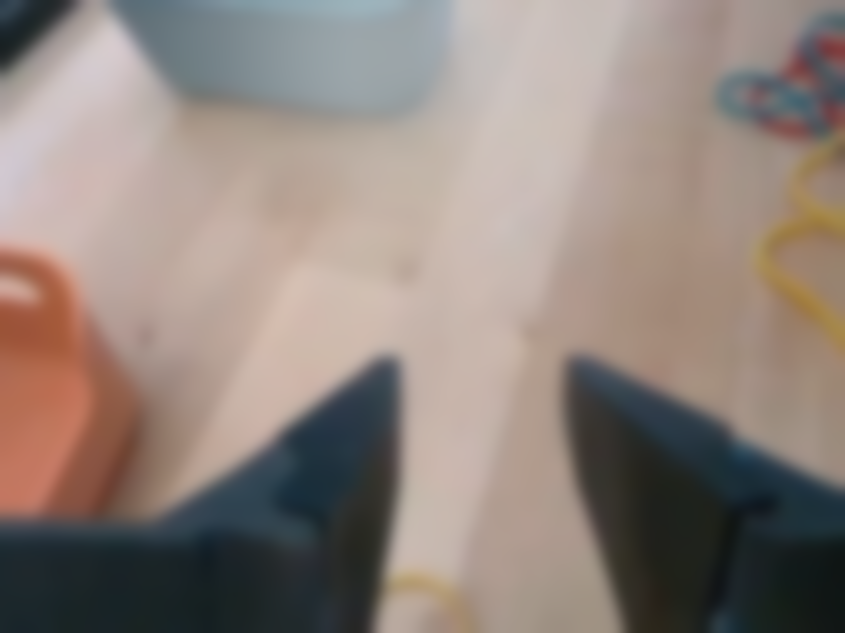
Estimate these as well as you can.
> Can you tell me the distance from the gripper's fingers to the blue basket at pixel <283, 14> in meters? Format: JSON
{"value_m": 0.190}
